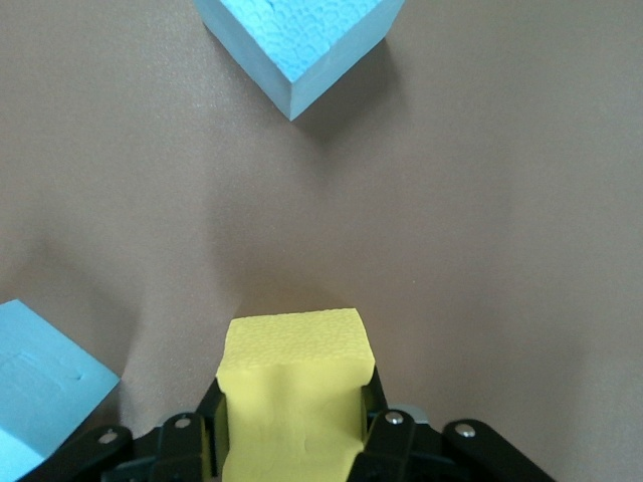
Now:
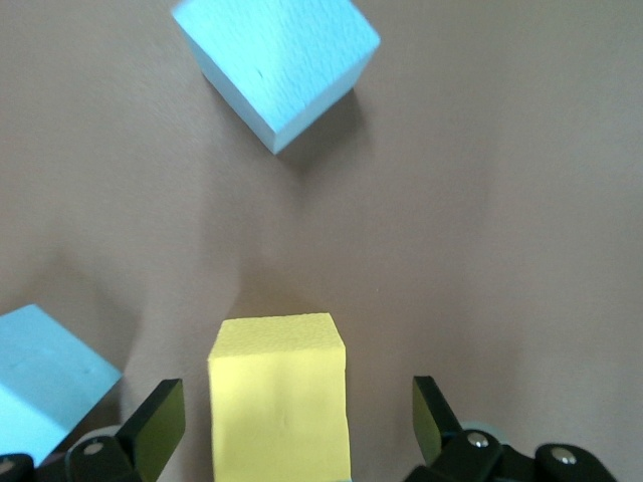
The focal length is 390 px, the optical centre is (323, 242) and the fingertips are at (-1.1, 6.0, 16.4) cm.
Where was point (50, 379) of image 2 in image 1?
[31, 389]
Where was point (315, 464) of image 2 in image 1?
out of view
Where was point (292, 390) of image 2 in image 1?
[312, 406]
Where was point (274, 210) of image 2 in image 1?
[292, 188]
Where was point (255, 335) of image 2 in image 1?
[270, 338]
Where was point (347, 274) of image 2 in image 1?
[377, 263]
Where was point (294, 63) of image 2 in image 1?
out of view
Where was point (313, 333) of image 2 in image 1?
[337, 335]
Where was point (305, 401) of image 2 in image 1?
[327, 419]
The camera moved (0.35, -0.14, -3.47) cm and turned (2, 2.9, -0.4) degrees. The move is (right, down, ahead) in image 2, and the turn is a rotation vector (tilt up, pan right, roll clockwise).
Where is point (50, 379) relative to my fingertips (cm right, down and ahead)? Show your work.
Same point in image 1: (31, 389)
Lens distortion: small
Corrected for the turn = (31, 389) rotated by (-2, -2.9, 0.4) degrees = (-7, 409)
Disparity in x = -7 - 50 = -57 px
Pixels from centre = -7 - 323 = -330 px
Depth = (focal length * move right - pixels from centre * move ahead) / disparity = (390 * 0.35 - (-330) * (-3.47)) / (-57) = (136.5 - 1145.1) / (-57) = -1008.6 / (-57) = 17.7 cm
Right of the camera: about -12.6 cm
Down from the camera: about 6.3 cm
From the fingertips = (right, down, depth) - fingertips = (-12.6, 6.3, 17.7) - (-1.1, 6.0, 16.4) = (-11.5, 0.3, 1.3) cm
If I closed now, would that point be between the fingertips? no
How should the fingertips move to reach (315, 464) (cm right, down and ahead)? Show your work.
Same point in image 1: out of view, so can't triangulate
Depth by eye: about 15.8 cm
Right of the camera = (x - centre x) * depth / focal length = (315 - 323) * 15.8 / 390 = -0.3 cm
Down from the camera = (y - centre y) * depth / focal length = (464 - 242) * 15.8 / 390 = 9.0 cm
From the fingertips = (right, down, depth) - fingertips = (-0.3, 9.0, 15.8) - (-1.1, 6.0, 16.4) = (0.8, 3.0, -0.6) cm
If I closed now, would that point be between the fingertips? no
